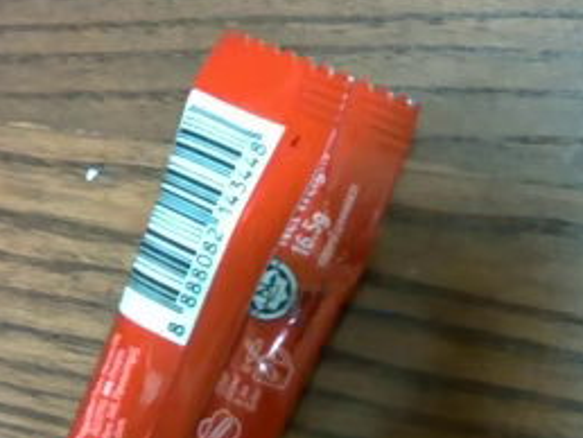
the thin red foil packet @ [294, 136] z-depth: 9.6 centimeters
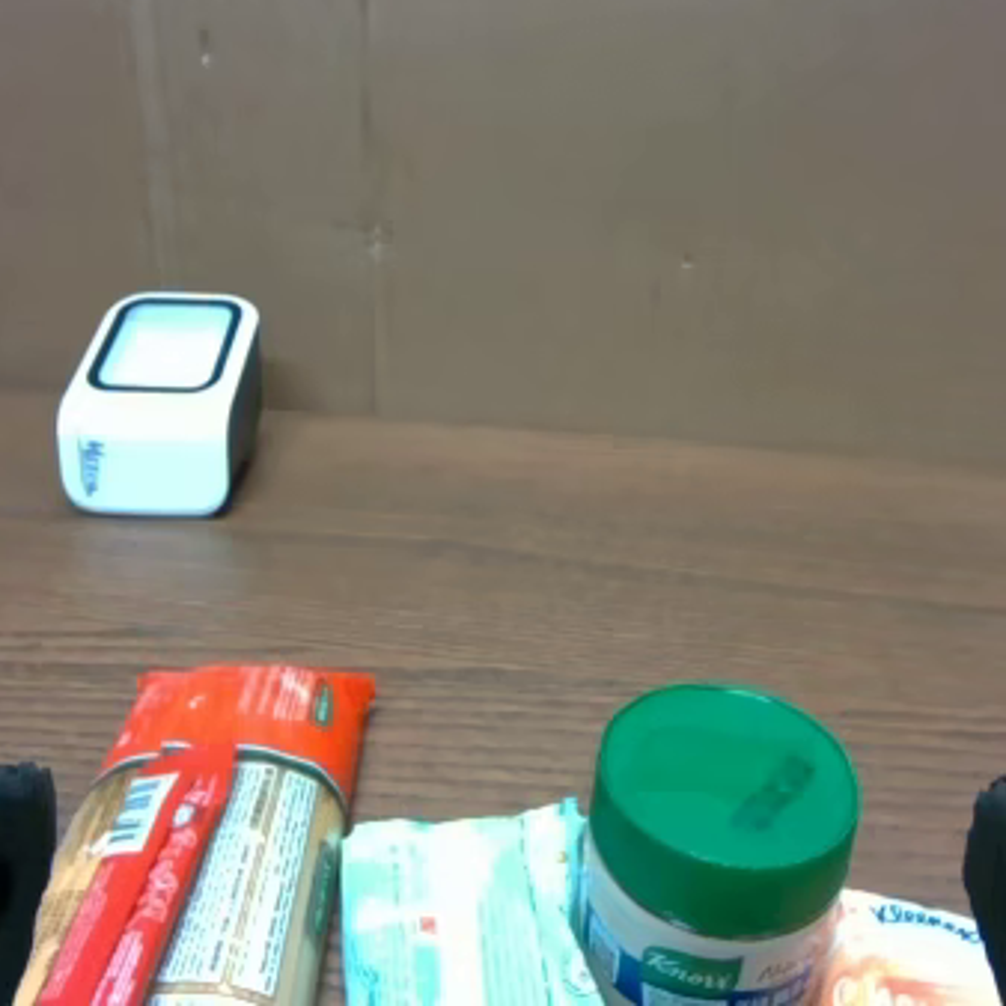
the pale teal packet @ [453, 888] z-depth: 27.7 centimeters
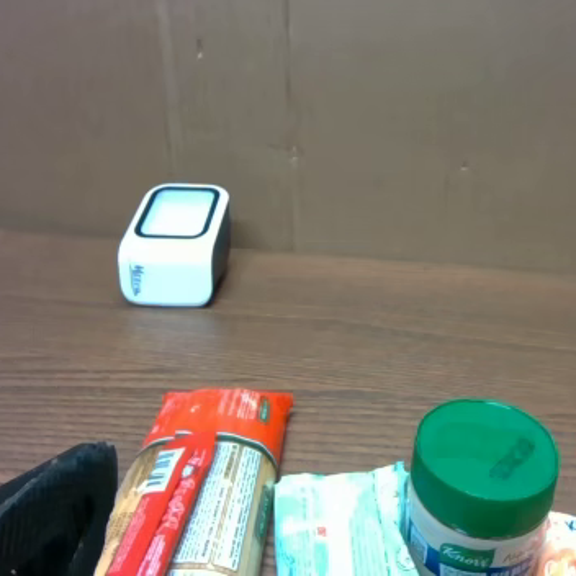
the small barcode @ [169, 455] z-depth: 28.8 centimeters
